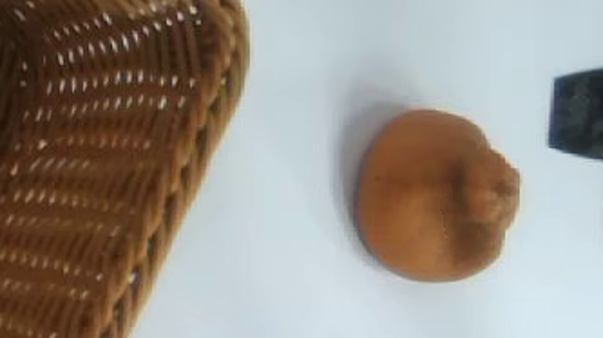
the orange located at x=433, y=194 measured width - 77 millimetres
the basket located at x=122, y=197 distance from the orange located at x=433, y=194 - 199 millimetres
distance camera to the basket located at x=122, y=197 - 299 millimetres
